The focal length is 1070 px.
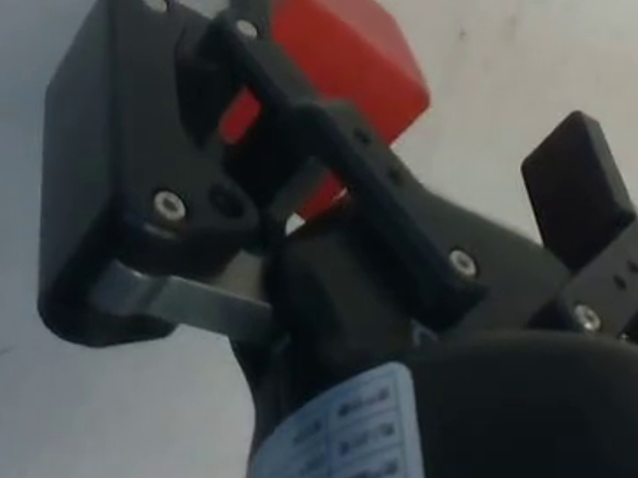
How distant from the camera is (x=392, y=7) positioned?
365 millimetres

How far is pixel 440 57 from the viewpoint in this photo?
0.379 metres

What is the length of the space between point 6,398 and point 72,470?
51mm

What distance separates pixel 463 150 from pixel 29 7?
16.6 cm

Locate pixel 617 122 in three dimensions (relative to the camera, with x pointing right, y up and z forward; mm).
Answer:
(112, 44, 407)

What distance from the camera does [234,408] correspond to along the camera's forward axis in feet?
1.520

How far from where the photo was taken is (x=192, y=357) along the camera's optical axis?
44.3 cm

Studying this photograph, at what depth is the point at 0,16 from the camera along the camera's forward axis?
0.345 metres

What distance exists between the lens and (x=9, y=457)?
46.0 centimetres

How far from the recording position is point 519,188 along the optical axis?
1.372 ft

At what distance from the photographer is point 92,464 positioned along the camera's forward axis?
470 mm

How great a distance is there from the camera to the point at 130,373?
0.443 m

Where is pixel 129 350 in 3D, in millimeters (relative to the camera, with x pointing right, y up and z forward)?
(-78, -46, 436)

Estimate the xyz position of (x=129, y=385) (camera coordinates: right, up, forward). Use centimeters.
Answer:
(-7.9, -6.1, 44.7)
